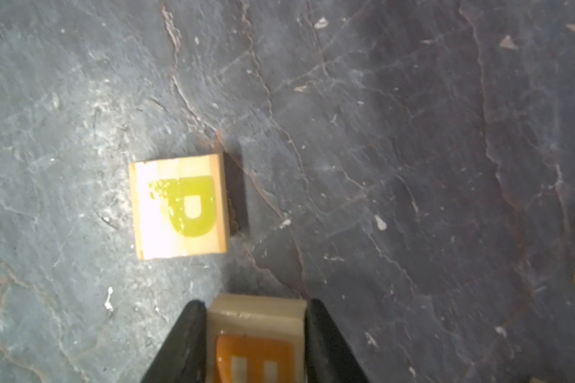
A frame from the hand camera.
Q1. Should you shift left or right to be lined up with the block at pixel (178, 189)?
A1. left

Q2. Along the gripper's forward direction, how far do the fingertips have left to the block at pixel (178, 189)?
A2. about 21mm

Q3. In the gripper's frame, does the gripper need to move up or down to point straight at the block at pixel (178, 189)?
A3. up

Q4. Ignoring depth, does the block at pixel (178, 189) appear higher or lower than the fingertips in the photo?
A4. higher

